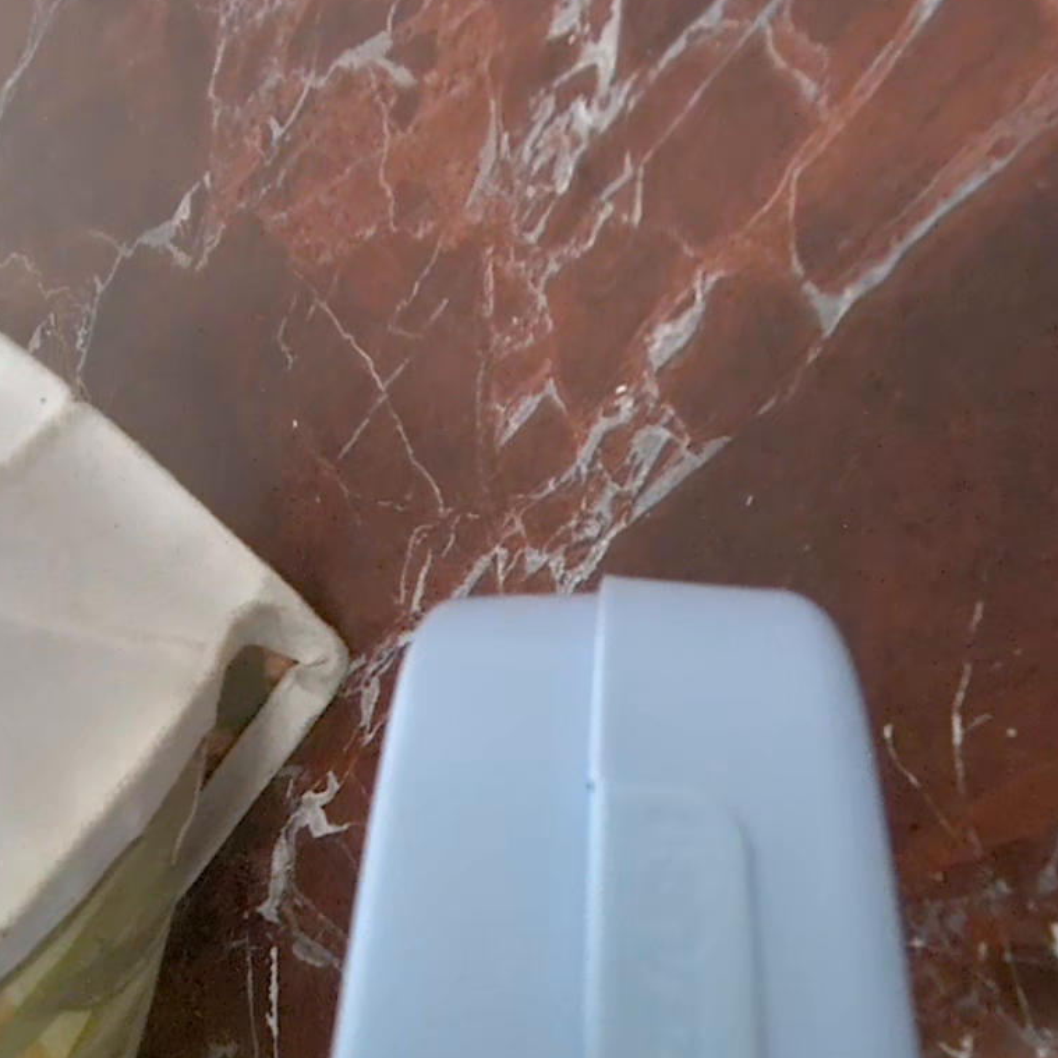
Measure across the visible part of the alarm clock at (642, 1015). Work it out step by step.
Real size ≈ 3.8 cm
Opposite edges: (339, 1015), (909, 1015)
Apparent size = 909 − 339 = 570 px
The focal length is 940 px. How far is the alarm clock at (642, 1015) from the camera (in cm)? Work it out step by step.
Distance = focal length × real size ÷ apparent size = 940 × 3.8 ÷ 570 = 6.3 cm
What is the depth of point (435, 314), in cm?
19.7
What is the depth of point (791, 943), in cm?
6.5
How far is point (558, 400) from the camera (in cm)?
17.7
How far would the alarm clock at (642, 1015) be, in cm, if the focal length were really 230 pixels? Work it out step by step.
Distance = focal length × real size ÷ apparent size = 230 × 3.8 ÷ 570 = 1.5 cm
